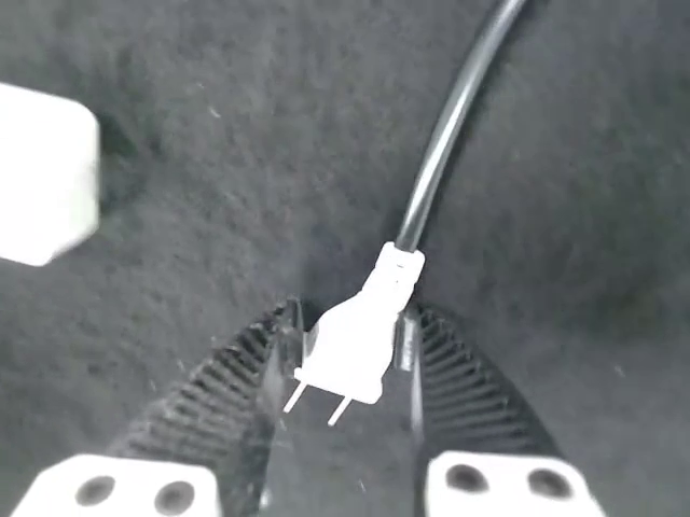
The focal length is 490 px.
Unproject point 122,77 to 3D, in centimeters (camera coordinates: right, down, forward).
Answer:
(-4.4, -3.5, 10.0)

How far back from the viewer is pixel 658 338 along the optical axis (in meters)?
0.119

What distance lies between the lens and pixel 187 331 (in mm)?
125

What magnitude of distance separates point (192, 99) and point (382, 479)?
11.5 centimetres

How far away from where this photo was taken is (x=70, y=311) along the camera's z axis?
124 millimetres

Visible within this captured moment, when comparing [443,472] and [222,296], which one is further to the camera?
[222,296]

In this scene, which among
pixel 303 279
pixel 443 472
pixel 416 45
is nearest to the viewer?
pixel 443 472

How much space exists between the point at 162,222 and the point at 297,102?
42 millimetres

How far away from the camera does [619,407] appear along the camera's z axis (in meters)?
0.128

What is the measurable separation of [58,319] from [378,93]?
97 millimetres

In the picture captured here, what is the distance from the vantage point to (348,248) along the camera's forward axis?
0.371 ft

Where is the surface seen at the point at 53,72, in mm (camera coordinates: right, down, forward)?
(-58, -36, 100)

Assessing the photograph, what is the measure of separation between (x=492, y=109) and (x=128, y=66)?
74mm

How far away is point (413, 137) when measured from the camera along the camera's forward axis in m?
0.102

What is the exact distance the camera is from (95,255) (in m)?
0.117

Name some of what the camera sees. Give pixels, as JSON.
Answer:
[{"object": "plug cord", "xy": [453, 119]}]

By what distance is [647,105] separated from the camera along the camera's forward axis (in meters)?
0.097

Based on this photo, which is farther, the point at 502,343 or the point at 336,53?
the point at 502,343
